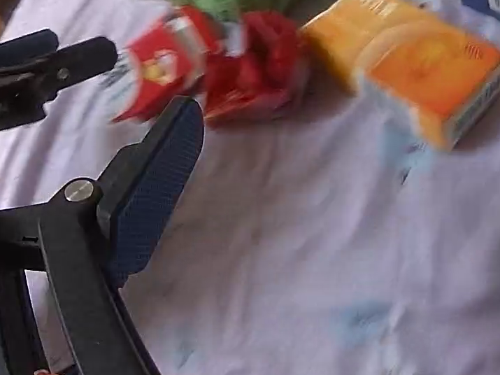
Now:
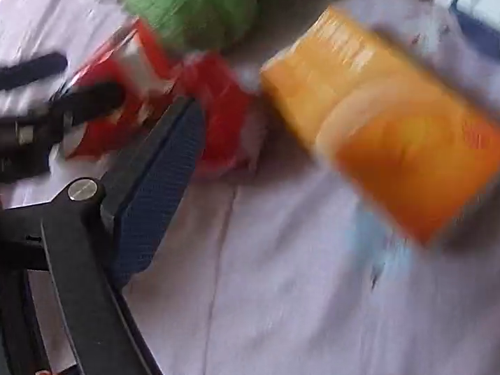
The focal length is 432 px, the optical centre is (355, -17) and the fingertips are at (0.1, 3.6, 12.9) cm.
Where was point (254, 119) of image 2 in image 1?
[301, 62]
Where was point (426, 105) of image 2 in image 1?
[438, 34]
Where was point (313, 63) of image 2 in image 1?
[348, 16]
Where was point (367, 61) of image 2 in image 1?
[391, 11]
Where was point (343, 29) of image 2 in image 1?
out of view
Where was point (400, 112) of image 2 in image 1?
[419, 40]
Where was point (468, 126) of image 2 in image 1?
[469, 46]
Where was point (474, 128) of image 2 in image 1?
[473, 46]
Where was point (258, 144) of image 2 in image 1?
[304, 82]
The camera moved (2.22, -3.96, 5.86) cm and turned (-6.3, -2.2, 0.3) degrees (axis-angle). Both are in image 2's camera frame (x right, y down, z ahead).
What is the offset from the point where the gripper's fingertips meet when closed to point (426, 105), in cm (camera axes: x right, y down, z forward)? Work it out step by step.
Same point in image 1: (438, 34)
Lens distortion: small
With the camera's turn undone = (438, 34) rotated by (6.3, 2.2, -0.3) degrees = (455, -14)
Parallax in y = -14 − 105 = -119 px
Pixels from centre = -14 − (-17) = 3 px
Depth = (focal length × move down − pixels from centre × move ahead) / parallax = (432 × (-3.96) − 3 × 5.86) / (-119) = (-1710.72 − 17.58) / (-119) = -1728.3 / (-119) = 14.5 cm
Right of the camera ≈ 2.5 cm
Down from the camera ≈ 4.2 cm
From the fingertips = (right, down, depth) − fingertips = (2.5, 4.2, 14.5) − (0.1, 3.6, 12.9) = (2.4, 0.6, 1.6) cm
Between the fingers? maybe
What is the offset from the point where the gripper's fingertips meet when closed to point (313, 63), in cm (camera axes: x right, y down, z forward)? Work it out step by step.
Same point in image 1: (348, 16)
Lens distortion: small
With the camera's turn undone = (348, 16) rotated by (6.3, 2.2, -0.3) degrees = (365, -32)
Parallax in y = -32 − 63 = -95 px
Pixels from centre = -32 − (-17) = -15 px
Depth = (focal length × move down − pixels from centre × move ahead) / parallax = (432 × (-3.96) − (-15) × 5.86) / (-95) = (-1710.72 − (-87.9)) / (-95) = -1622.82 / (-95) = 17.1 cm
Right of the camera = (x − centre x) × depth / focal length = (313 − 355) × 17.1 / 432 = -1.7 cm
Down from the camera = (y − centre y) × depth / focal length = (63 − (-17)) × 17.1 / 432 = 3.2 cm
From the fingertips = (right, down, depth) − fingertips = (-1.7, 3.2, 17.1) − (0.1, 3.6, 12.9) = (-1.8, -0.4, 4.2) cm
Between the fingers? no
